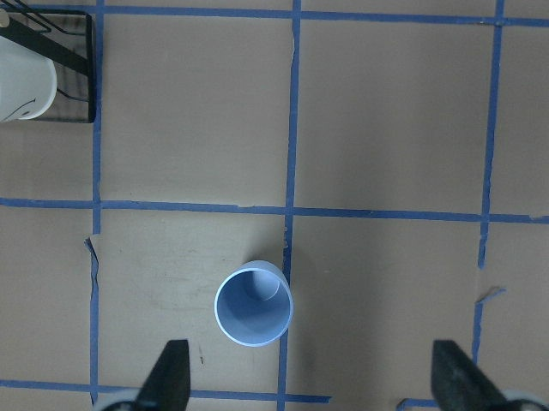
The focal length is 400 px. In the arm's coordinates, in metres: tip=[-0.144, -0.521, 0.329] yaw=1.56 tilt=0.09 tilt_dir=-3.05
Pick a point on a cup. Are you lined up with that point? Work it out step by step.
Cup: at (255, 306)
Spot straight below the gripper: (291, 247)
Error right in the picture ≈ -0.047 m
Error up in the picture ≈ -0.071 m
Picture right, in the arm's axes = (cos(yaw), sin(yaw)) = (cos(1.56), sin(1.56)) = (0.011, 1.000)
Picture up, in the arm's axes = (-sin(yaw), cos(yaw)) = (-1.000, 0.011)
Move = error right · picture right + error up · picture up = -0.047 · (0.011, 1.000) + (-0.071) · (-1.000, 0.011) = (0.070, -0.048) m
Goal = tip + move = (-0.144, -0.521) + (0.070, -0.048) = (-0.074, -0.569) m
Length of the move = √(0.070² + (-0.048)²) = 0.085 m
Lined up (within 0.02 m)? 0.085 ≥ 0.02, so no
